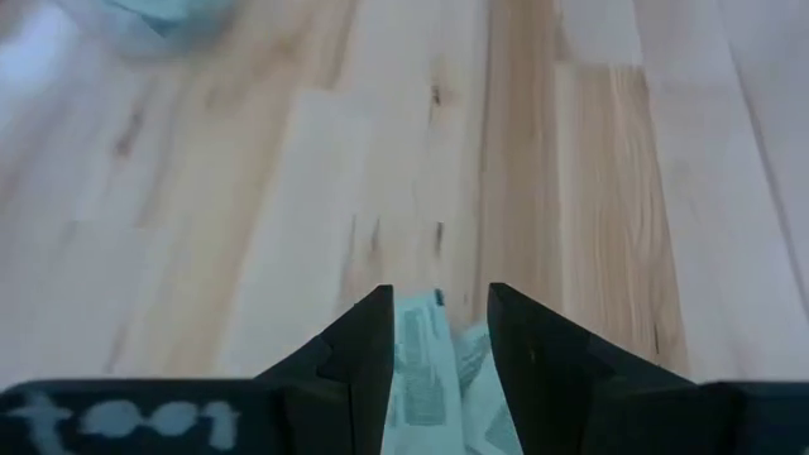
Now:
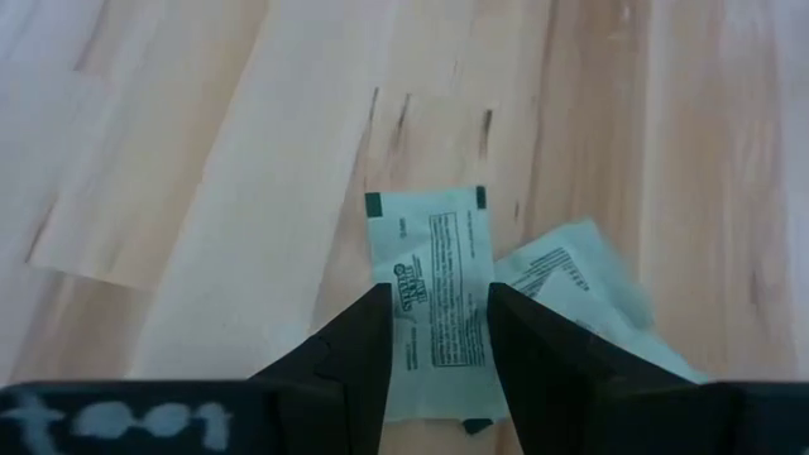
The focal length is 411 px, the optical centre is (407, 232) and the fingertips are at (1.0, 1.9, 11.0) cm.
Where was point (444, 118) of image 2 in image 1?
[406, 232]
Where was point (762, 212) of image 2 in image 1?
[658, 277]
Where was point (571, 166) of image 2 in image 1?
[505, 258]
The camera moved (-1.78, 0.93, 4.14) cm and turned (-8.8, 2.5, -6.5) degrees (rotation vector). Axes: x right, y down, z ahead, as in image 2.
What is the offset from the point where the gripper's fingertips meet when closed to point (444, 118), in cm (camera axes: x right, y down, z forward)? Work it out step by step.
In image 1: (406, 232)
Lens distortion: small
Without the rotation = (406, 232) rotated by (8.8, -2.5, 6.5) degrees = (392, 167)
Shift in x = 392 - 444 = -52 px
Pixels from centre = 392 - 407 = -15 px
Depth = (focal length * move right - pixels from centre * move ahead) / shift = (411 * (-1.78) - (-15) * 4.14) / (-52) = (-731.58 - (-62.1)) / (-52) = -669.48 / (-52) = 12.9 cm
Right of the camera = (x - centre x) * depth / focal length = (444 - 407) * 12.9 / 411 = 1.2 cm
Down from the camera = (y - centre y) * depth / focal length = (118 - 232) * 12.9 / 411 = -3.6 cm
Offset = (right, down, depth) - fingertips = (1.2, -3.6, 12.9) - (1.0, 1.9, 11.0) = (0.2, -5.5, 1.9) cm
Would the fingertips close on that exact spot? no
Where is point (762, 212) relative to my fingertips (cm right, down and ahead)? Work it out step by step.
In image 1: (658, 277)
Lens distortion: small
Without the rotation = (658, 277) rotated by (8.8, -2.5, 6.5) degrees = (629, 240)
Shift in x = 629 - 762 = -133 px
Pixels from centre = 629 - 407 = 222 px
Depth = (focal length * move right - pixels from centre * move ahead) / shift = (411 * (-1.78) - 222 * 4.14) / (-133) = (-731.58 - 919.08) / (-133) = -1650.66 / (-133) = 12.4 cm
Right of the camera ≈ 10.9 cm
Down from the camera ≈ -0.6 cm
Offset = (right, down, depth) - fingertips = (10.9, -0.6, 12.4) - (1.0, 1.9, 11.0) = (9.9, -2.5, 1.4) cm
Would the fingertips close on that exact spot? no
